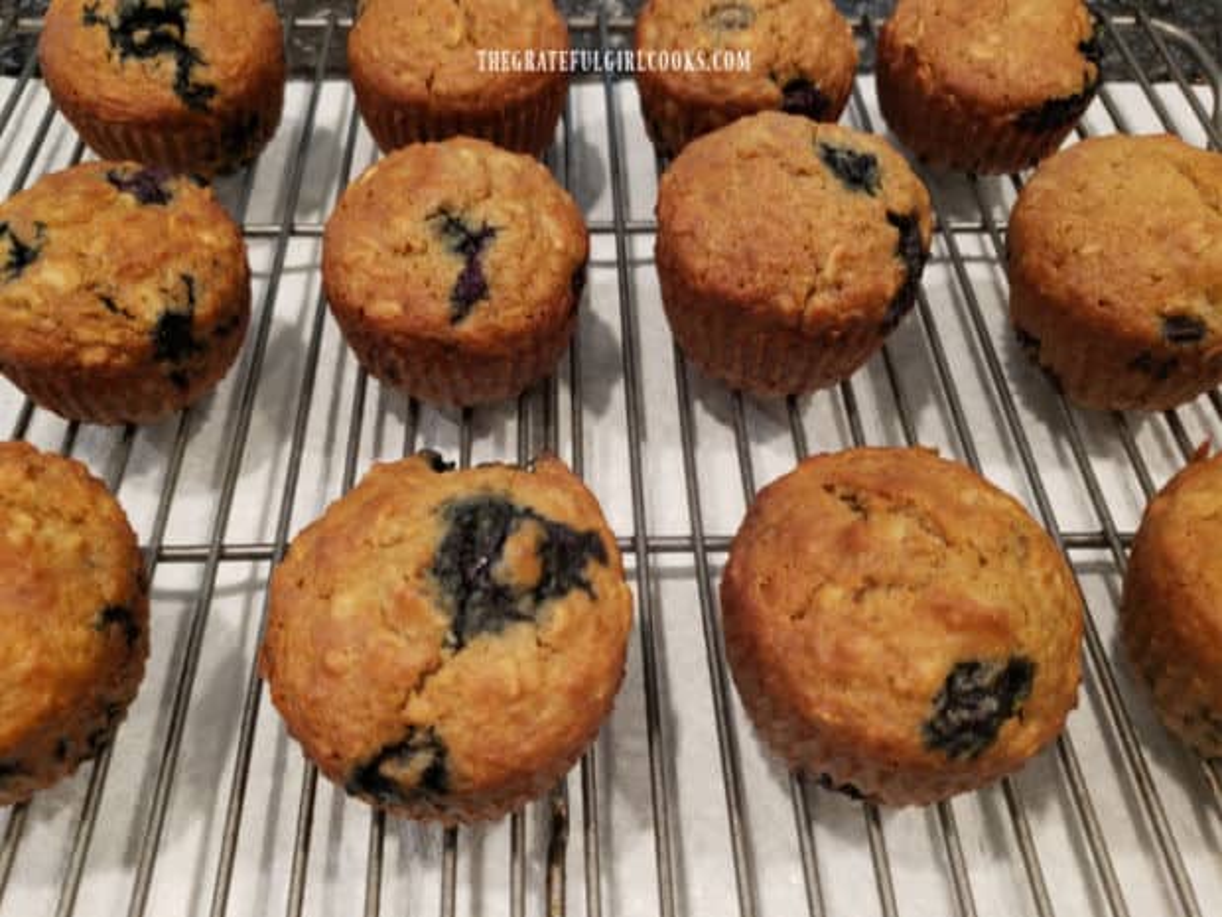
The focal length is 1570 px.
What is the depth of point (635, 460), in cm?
35.9
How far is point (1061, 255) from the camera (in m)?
0.354
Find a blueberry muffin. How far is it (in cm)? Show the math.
Position in the image: (450, 637)
Opposite edges: (320, 768), (592, 495)
Size in the image = sqrt((592 - 320)^2 + (768 - 495)^2) = 385 px
Actual size ≈ 7.0 cm
Distance from the camera = focal length * actual size / size in the image = 1570 * 7.0 / 385 = 28.5 cm
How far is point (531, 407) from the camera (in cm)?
37.9
